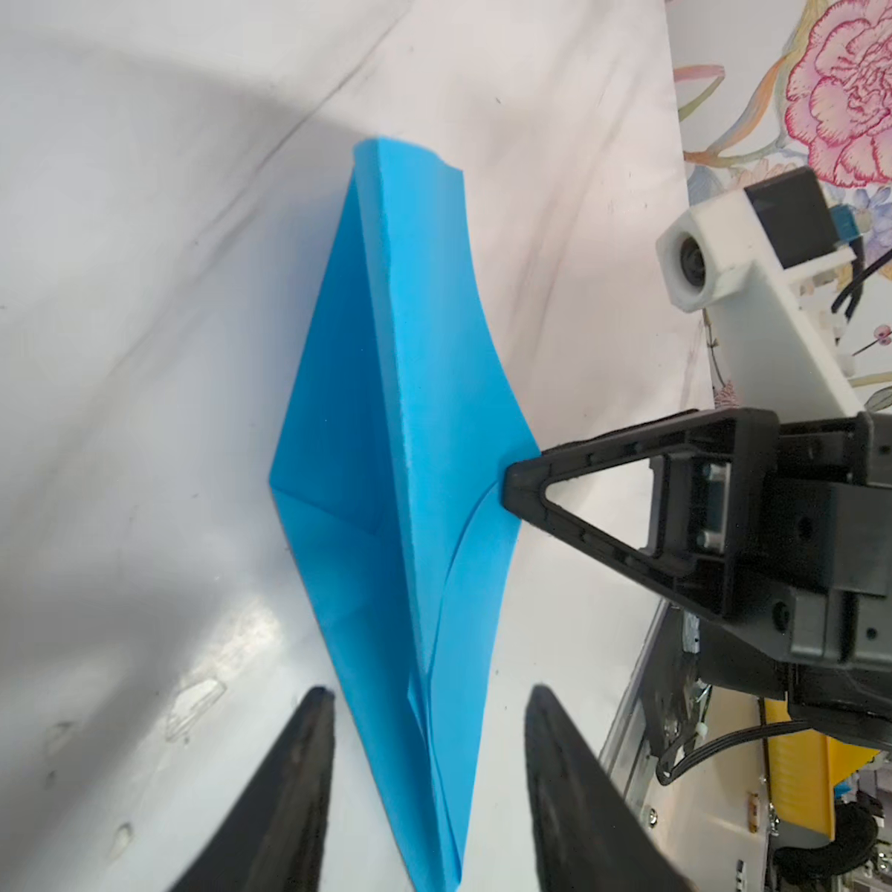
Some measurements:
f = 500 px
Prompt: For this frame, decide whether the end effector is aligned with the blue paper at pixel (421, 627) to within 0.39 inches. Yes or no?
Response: No.

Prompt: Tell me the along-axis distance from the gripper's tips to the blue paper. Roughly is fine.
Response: 2 inches.

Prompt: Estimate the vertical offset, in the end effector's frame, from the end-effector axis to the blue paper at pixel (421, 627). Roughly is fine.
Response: Down 1 inch.

